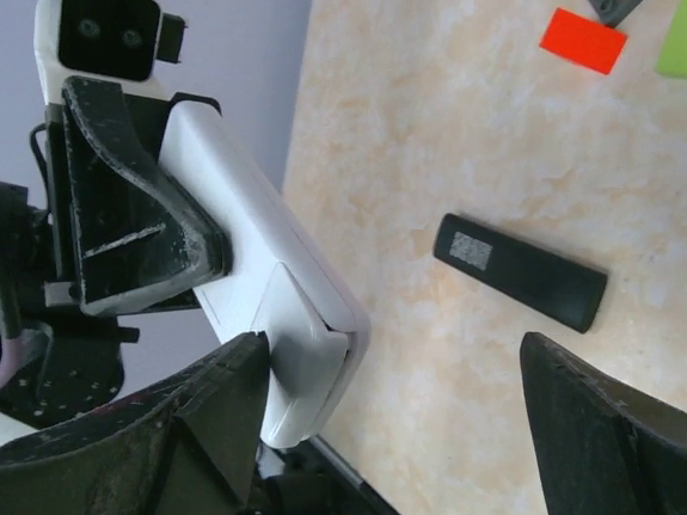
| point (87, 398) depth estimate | 0.335 m |
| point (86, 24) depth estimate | 0.249 m |
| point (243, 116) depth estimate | 0.756 m |
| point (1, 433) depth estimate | 0.323 m |
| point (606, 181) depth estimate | 0.307 m |
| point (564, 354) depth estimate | 0.114 m |
